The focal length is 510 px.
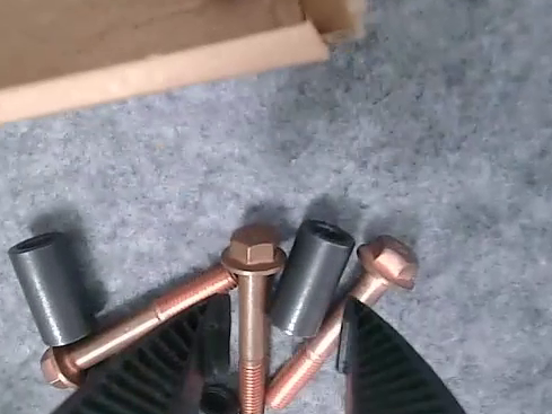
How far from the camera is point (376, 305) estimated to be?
17.5 cm

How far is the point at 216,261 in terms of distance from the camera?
17.3 cm

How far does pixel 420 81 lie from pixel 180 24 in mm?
73

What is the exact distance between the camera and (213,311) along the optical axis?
116mm

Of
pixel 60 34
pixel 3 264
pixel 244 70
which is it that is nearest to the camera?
pixel 244 70

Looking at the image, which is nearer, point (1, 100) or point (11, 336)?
point (1, 100)

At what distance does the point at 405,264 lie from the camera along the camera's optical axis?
15.6 centimetres

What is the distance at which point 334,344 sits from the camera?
0.559 feet

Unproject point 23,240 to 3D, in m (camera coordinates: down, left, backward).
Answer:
(0.012, 0.086, -0.173)

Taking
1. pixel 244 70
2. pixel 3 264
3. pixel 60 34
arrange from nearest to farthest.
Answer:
pixel 244 70 → pixel 60 34 → pixel 3 264

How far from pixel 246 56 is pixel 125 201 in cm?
9.5

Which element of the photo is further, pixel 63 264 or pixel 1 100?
pixel 63 264

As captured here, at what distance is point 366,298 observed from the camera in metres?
0.164

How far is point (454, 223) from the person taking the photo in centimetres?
16.6

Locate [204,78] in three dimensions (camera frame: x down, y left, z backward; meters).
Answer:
(-0.022, 0.012, -0.089)

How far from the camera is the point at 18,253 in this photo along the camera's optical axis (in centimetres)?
15.8

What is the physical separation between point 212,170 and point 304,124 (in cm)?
3.3

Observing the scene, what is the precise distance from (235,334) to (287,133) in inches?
2.97

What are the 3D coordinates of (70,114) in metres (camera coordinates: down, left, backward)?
(-0.029, 0.064, -0.160)

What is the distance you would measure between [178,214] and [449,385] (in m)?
0.115

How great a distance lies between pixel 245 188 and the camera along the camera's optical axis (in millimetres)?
165

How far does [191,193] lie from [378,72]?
6.9 centimetres
